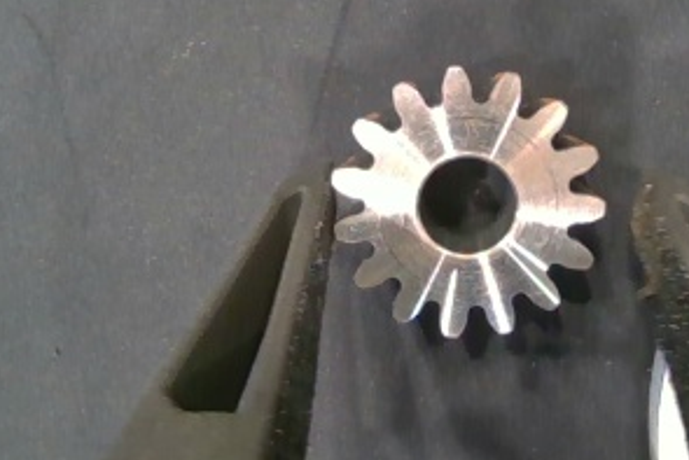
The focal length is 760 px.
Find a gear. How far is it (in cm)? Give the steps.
Pixel: (491, 145)
Edges: (456, 68), (477, 305)
Apparent size = sqrt((477 - 456)**2 + (305 - 68)**2) = 238 px
Physical size ~ 3.6 cm
Depth = focal length * physical size / apparent size = 760 * 3.6 / 238 = 11.5 cm
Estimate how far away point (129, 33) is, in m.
0.14
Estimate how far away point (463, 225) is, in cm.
12.1
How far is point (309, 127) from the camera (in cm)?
13.9
